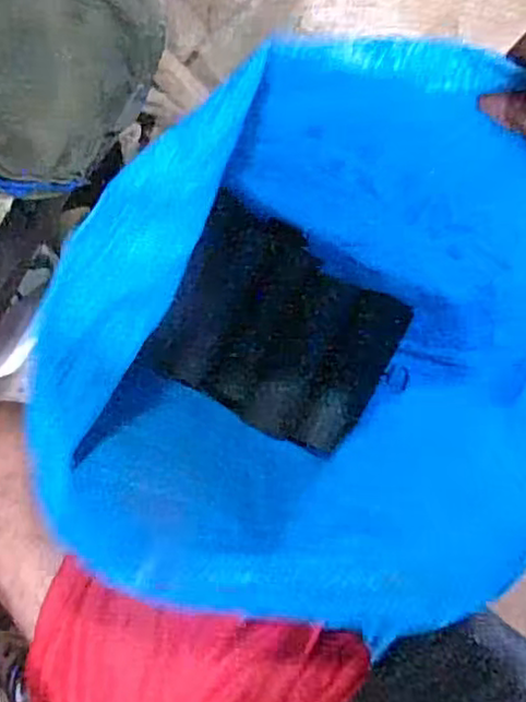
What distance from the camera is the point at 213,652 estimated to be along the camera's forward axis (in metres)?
0.440

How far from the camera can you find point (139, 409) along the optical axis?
2.096 ft

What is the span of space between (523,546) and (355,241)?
1.247 ft

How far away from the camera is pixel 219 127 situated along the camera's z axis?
0.383 meters

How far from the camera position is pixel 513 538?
0.399 m

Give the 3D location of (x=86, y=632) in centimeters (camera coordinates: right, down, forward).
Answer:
(-11.0, 17.2, 44.6)

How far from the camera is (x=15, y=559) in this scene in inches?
17.69

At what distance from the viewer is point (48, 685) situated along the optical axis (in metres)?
0.472

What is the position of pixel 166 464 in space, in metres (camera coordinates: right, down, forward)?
(-0.070, 0.079, 0.516)

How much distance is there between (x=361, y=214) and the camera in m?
0.657

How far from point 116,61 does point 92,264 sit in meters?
0.146

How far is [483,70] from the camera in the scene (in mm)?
368

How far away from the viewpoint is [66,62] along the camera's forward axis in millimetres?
426

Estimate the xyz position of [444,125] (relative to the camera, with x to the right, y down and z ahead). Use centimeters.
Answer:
(10.0, -12.9, 43.4)

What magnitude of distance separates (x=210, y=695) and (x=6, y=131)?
356 millimetres
